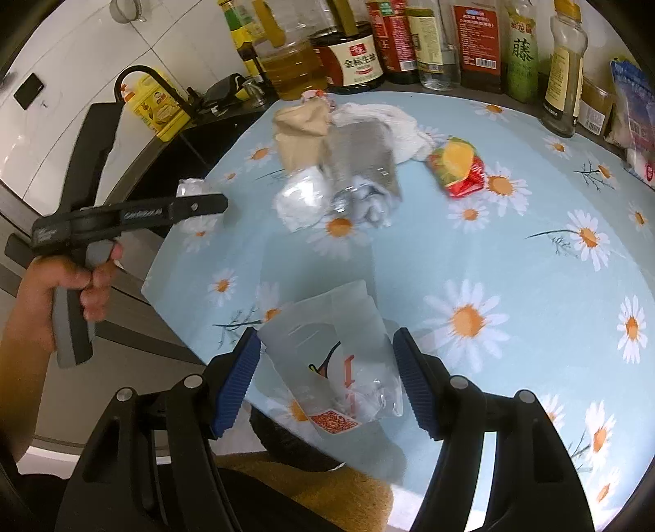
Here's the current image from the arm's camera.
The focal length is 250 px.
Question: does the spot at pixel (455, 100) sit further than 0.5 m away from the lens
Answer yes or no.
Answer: no

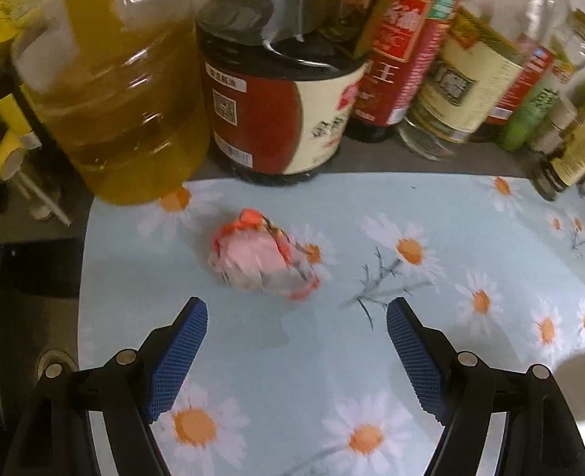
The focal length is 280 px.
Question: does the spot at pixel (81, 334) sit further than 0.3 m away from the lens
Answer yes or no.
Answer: no

